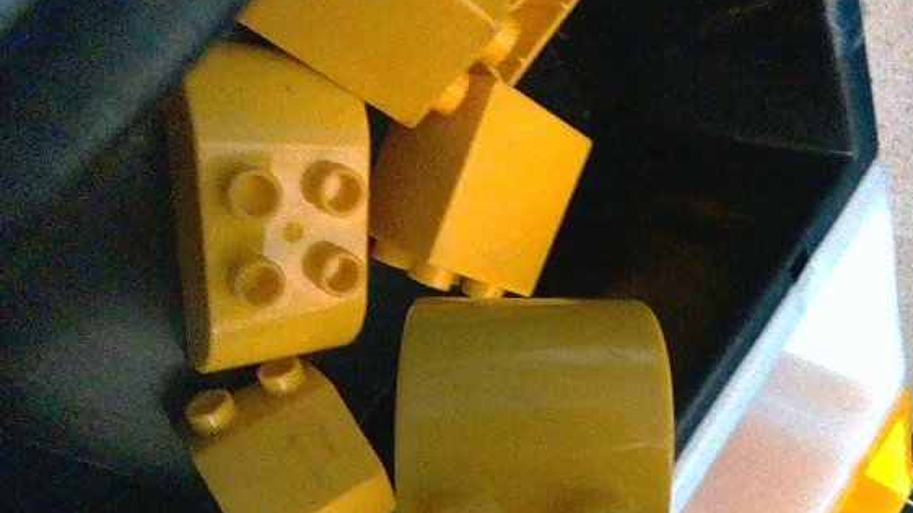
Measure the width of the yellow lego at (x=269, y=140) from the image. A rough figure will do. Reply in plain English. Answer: Just about 0.03 m.
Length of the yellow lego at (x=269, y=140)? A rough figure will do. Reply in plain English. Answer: Approximately 0.06 m.
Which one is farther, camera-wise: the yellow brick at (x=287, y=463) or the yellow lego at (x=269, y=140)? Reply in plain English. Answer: The yellow brick sits farther back.
